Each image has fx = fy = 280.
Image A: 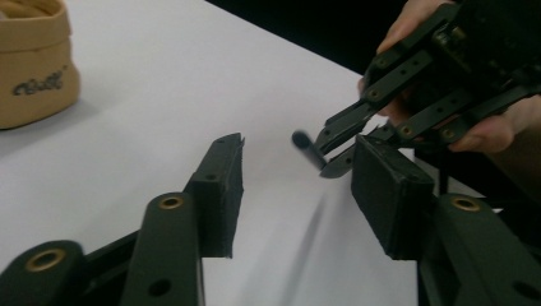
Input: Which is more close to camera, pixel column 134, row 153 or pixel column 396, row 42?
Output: In the depth comparison of pixel column 134, row 153 and pixel column 396, row 42, the closer one is pixel column 396, row 42.
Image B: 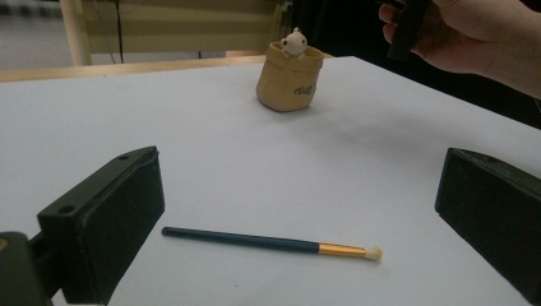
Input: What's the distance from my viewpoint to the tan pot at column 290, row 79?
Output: The tan pot at column 290, row 79 has a depth from the camera of 13.9 in.
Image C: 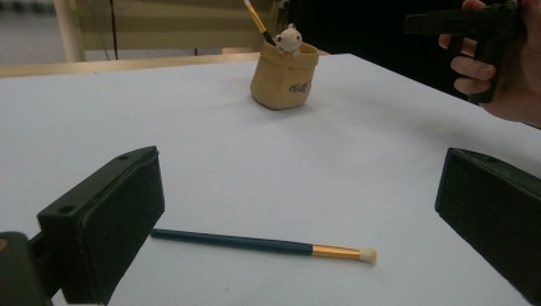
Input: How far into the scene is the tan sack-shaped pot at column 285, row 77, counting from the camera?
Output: In camera coordinates, the tan sack-shaped pot at column 285, row 77 has a depth of 13.7 in.
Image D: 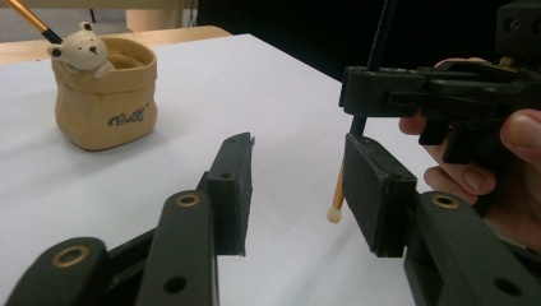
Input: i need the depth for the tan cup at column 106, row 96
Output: The distance between the lens and the tan cup at column 106, row 96 is 8.6 in.
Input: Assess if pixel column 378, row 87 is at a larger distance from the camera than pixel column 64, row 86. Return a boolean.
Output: false
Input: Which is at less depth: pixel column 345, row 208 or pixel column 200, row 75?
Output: Between pixel column 345, row 208 and pixel column 200, row 75, the one closer to the camera is pixel column 345, row 208.
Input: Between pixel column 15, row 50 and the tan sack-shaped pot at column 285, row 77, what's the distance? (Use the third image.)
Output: The segment joining pixel column 15, row 50 and the tan sack-shaped pot at column 285, row 77 has a length of 101.3 in.
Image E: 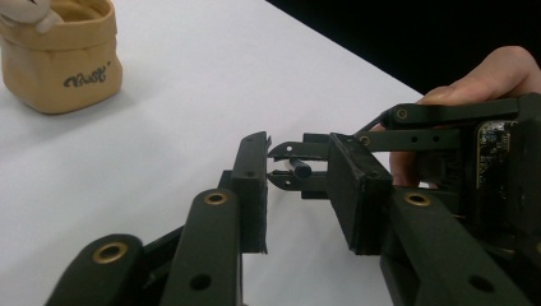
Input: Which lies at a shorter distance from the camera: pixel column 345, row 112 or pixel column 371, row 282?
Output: Checking pixel column 345, row 112 against pixel column 371, row 282, the one with less depth is pixel column 371, row 282.
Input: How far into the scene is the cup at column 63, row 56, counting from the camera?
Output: The depth of the cup at column 63, row 56 is 7.8 in.
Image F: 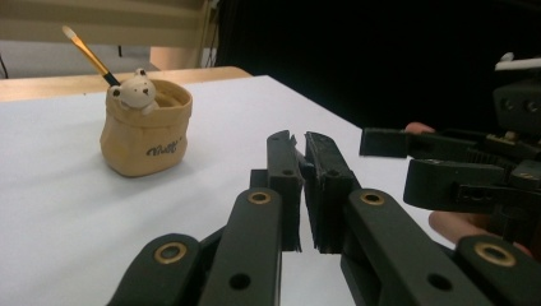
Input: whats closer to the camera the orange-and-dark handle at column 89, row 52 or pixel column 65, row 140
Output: The nearer to the camera, of the orange-and-dark handle at column 89, row 52 and pixel column 65, row 140, is the orange-and-dark handle at column 89, row 52.
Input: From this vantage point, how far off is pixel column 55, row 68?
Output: The range from the camera to pixel column 55, row 68 is 71.9 in.
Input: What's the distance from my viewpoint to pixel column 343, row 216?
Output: Pixel column 343, row 216 is at a depth of 3.3 in.
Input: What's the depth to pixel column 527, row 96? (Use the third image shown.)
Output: Pixel column 527, row 96 appears at a camera distance of 13.2 in.
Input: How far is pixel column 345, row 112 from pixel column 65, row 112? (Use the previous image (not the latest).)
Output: Between pixel column 345, row 112 and pixel column 65, row 112, the distance is 11.8 in.
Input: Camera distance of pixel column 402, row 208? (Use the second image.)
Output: Pixel column 402, row 208 is at a depth of 10.1 in.
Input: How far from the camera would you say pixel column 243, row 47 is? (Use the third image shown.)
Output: The range from the camera to pixel column 243, row 47 is 74.9 in.
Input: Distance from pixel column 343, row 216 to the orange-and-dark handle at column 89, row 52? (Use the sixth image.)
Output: The vector from the orange-and-dark handle at column 89, row 52 to pixel column 343, row 216 has a length of 10.0 in.
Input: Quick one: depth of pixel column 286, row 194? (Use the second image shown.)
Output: The estimated depth of pixel column 286, row 194 from the camera is 9.7 in.
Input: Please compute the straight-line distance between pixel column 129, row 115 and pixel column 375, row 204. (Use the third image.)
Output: The segment joining pixel column 129, row 115 and pixel column 375, row 204 has a length of 10.5 in.
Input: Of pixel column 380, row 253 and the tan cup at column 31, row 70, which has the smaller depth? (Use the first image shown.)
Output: In the depth comparison of pixel column 380, row 253 and the tan cup at column 31, row 70, the closer one is the tan cup at column 31, row 70.
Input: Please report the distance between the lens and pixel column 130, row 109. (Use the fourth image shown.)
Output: Pixel column 130, row 109 has a depth from the camera of 9.5 in.
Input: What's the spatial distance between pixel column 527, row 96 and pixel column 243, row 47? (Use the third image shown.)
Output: Between pixel column 527, row 96 and pixel column 243, row 47, the distance is 69.7 in.
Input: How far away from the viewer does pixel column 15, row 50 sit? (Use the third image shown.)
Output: From where the picture was taken, pixel column 15, row 50 is about 78.6 in away.
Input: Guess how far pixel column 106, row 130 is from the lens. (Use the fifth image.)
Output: Relative to the camera, pixel column 106, row 130 sits at a depth of 9.2 in.
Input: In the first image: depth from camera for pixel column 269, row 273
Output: The estimated depth of pixel column 269, row 273 from the camera is 7.2 in.
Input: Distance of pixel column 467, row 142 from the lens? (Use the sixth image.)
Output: The distance between the camera and pixel column 467, row 142 comes out to 7.6 in.
